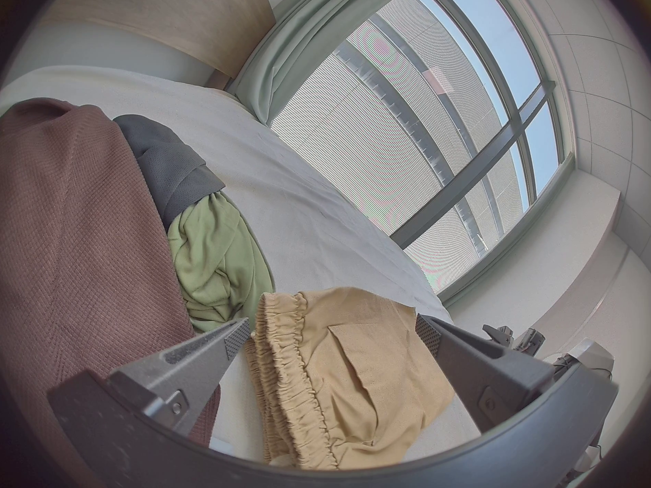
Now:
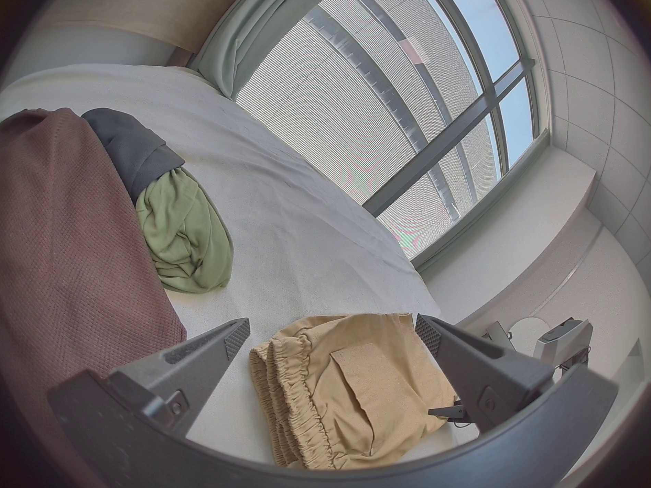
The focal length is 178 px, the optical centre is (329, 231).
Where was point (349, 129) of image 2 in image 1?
[377, 160]
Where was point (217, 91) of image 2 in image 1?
[253, 117]
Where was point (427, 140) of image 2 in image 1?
[453, 171]
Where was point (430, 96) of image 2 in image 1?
[456, 127]
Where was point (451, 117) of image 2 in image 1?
[475, 146]
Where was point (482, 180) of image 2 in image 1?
[508, 209]
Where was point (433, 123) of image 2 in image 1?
[457, 152]
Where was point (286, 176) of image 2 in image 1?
[320, 207]
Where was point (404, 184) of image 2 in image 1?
[431, 216]
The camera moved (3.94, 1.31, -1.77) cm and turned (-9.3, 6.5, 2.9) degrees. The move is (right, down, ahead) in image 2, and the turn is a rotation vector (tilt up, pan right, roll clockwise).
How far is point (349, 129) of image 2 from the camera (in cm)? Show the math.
In image 1: (377, 160)
Lens distortion: too large to triangulate
Estimated depth ≈ 108.8 cm
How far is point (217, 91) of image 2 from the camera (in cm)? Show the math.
In image 1: (253, 117)
Lens distortion: too large to triangulate
Estimated depth ≈ 61.9 cm
